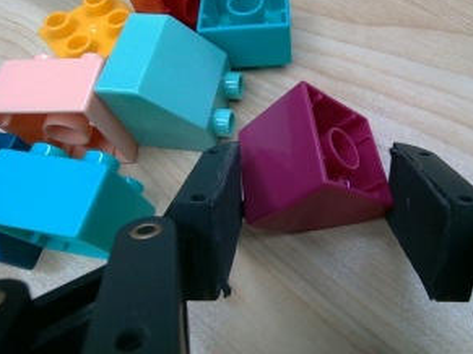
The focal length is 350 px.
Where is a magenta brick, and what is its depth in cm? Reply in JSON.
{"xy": [314, 185], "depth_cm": 7.3}
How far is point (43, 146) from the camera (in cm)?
9.3
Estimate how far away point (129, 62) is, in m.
0.102
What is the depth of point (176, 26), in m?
0.112
